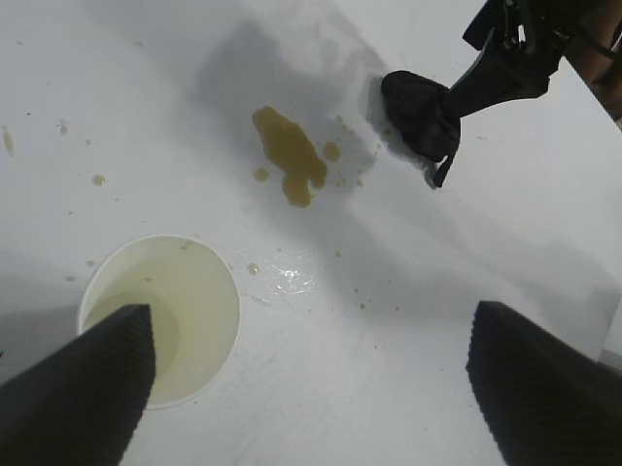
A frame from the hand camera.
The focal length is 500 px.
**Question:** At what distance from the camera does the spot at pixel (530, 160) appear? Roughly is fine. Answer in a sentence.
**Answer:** The spot at pixel (530, 160) has a depth from the camera of 56cm.

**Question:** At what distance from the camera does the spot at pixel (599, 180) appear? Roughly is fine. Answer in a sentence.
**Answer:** The spot at pixel (599, 180) has a depth from the camera of 62cm.

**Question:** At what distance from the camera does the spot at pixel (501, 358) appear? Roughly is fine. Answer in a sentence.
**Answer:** The spot at pixel (501, 358) has a depth from the camera of 11cm.

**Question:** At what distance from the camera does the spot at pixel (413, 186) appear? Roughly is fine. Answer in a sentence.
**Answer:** The spot at pixel (413, 186) has a depth from the camera of 45cm.

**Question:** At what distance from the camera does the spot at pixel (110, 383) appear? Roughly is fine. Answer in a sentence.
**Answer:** The spot at pixel (110, 383) has a depth from the camera of 10cm.

